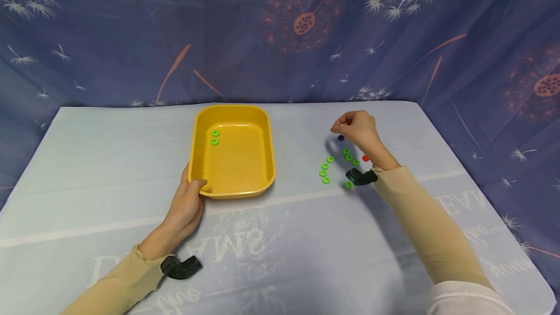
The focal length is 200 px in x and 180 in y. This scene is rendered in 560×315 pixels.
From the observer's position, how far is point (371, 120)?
397mm

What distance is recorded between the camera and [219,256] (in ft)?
1.188

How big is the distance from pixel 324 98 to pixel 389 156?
1.031ft

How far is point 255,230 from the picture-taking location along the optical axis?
15.50 inches

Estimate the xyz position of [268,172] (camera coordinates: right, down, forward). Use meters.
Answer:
(-0.023, 0.035, 0.457)

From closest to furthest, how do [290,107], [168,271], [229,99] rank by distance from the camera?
[168,271] < [229,99] < [290,107]

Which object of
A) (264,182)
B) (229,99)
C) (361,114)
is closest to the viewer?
(361,114)

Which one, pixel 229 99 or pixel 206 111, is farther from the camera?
pixel 229 99

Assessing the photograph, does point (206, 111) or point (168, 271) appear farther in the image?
point (206, 111)

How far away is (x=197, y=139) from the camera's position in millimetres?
428

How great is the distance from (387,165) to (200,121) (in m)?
0.383

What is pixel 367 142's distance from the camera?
1.188 ft

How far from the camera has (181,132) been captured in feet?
1.569

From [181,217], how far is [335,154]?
0.367 meters

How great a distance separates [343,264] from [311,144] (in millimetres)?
325

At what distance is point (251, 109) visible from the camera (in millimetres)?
471

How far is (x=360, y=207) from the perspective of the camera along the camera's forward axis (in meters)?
0.435

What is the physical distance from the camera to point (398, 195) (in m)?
0.329

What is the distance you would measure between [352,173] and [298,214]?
144 mm

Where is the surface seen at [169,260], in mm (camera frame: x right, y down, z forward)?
(-172, 177, 318)

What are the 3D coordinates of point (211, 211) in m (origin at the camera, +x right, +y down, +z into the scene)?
(-0.134, 0.118, 0.403)

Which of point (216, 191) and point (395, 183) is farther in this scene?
point (216, 191)

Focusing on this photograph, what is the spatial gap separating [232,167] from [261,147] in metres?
0.087
